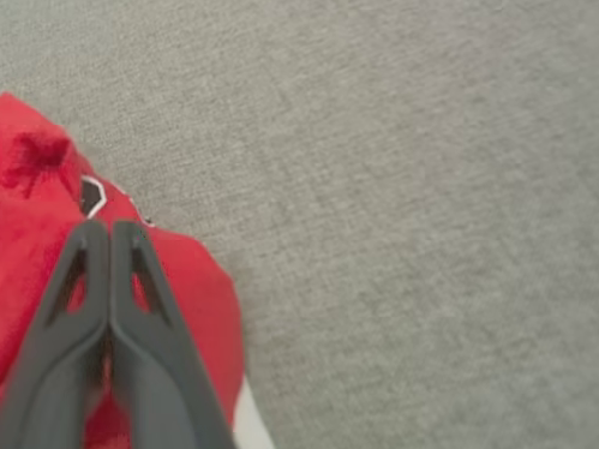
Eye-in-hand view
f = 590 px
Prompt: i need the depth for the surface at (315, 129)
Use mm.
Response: 176mm

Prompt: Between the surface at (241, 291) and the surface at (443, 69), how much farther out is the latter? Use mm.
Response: 39mm

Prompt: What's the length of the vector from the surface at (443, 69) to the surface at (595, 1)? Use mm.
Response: 47mm

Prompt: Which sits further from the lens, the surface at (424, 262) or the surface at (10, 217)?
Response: the surface at (424, 262)

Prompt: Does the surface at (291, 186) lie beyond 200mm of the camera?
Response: no

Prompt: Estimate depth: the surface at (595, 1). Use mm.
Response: 193mm

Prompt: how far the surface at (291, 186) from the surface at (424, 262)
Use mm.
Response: 38mm

